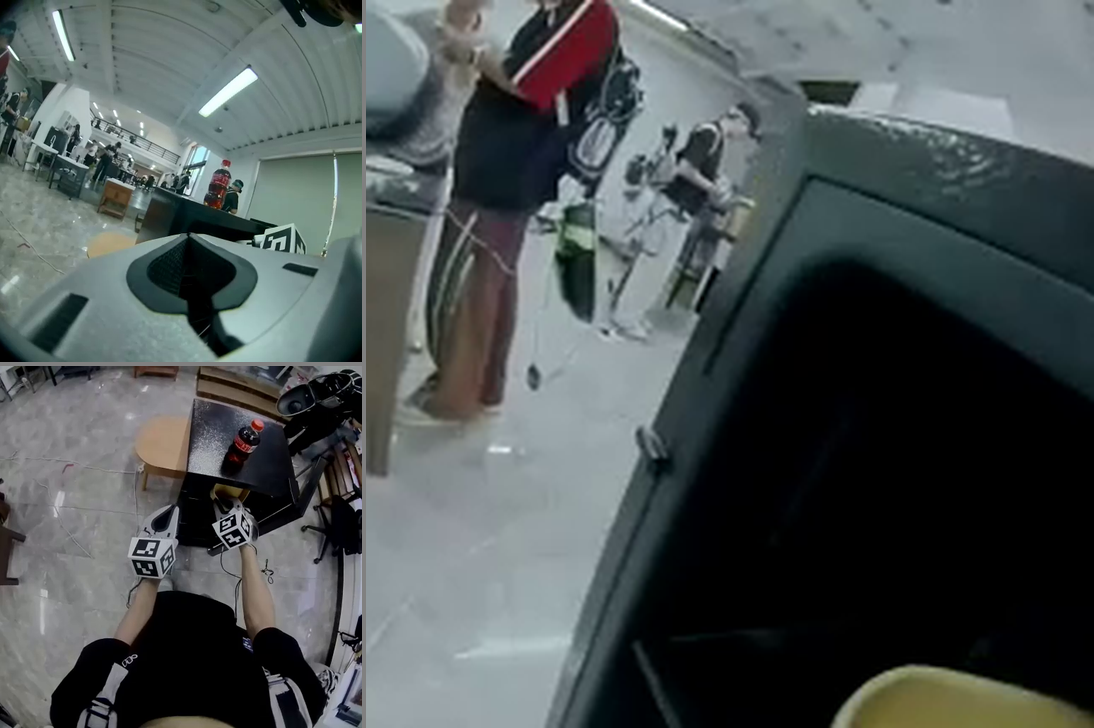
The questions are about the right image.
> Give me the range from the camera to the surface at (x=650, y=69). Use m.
roughly 4.956 meters
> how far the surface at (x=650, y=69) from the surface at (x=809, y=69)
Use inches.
roughly 60.0 inches
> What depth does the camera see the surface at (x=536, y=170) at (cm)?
roughly 137.0 centimeters
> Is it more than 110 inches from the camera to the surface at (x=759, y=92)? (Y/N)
Y
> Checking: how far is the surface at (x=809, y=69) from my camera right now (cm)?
roughly 442.8 centimeters
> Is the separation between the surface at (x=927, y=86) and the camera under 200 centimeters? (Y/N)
N
